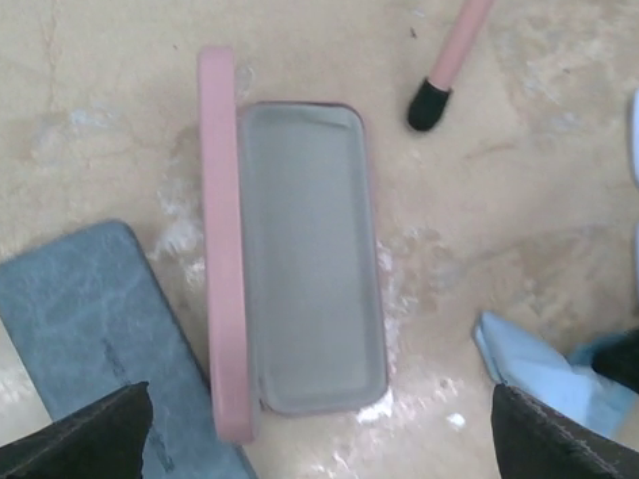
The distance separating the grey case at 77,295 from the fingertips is 0.158 metres.
